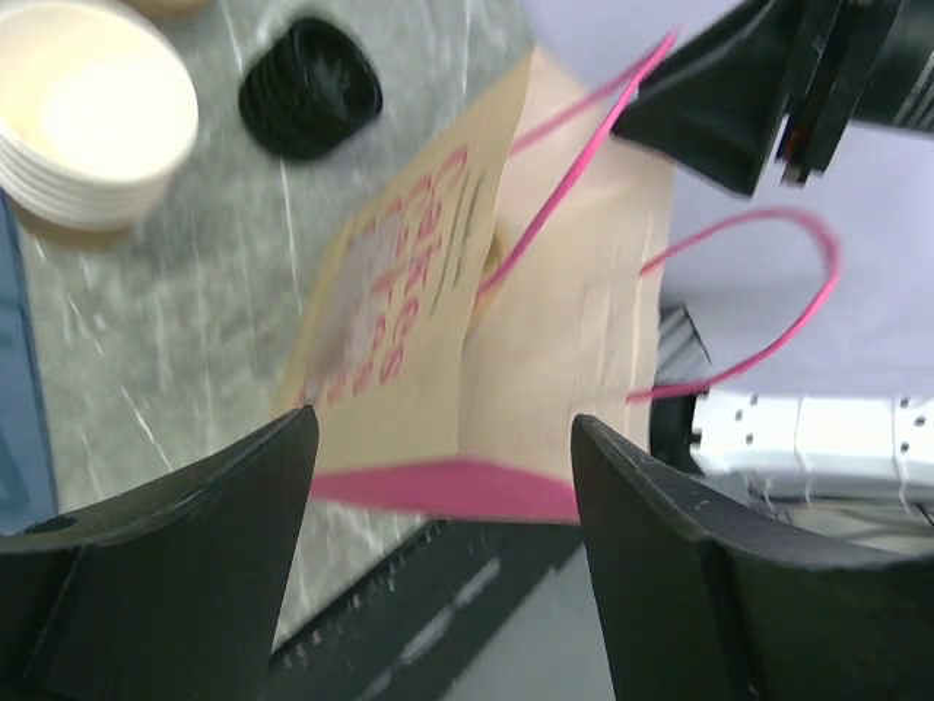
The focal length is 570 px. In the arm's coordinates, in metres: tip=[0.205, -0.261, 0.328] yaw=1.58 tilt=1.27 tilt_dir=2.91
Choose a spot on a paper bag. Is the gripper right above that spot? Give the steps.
Paper bag: pixel (445, 393)
Spot straight below the gripper: (180, 486)
Gap right in the image ≈ 0.037 m
Gap up in the image ≈ 0.023 m
Image right, in the arm's axes = (cos(yaw), sin(yaw)) = (cos(1.58), sin(1.58)) = (-0.009, 1.000)
Image up, in the arm's axes = (-sin(yaw), cos(yaw)) = (-1.000, -0.009)
Move = gap right × image right + gap up × image up = 0.037 × (-0.009, 1.000) + 0.023 × (-1.000, -0.009) = (-0.023, 0.037) m
Goal = tip + move = (0.205, -0.261) + (-0.023, 0.037) = (0.182, -0.224) m
Distance to move = √((-0.023)² + 0.037²) = 0.044 m
Lined up (within 0.02 m)? 0.044 ≥ 0.02, so no
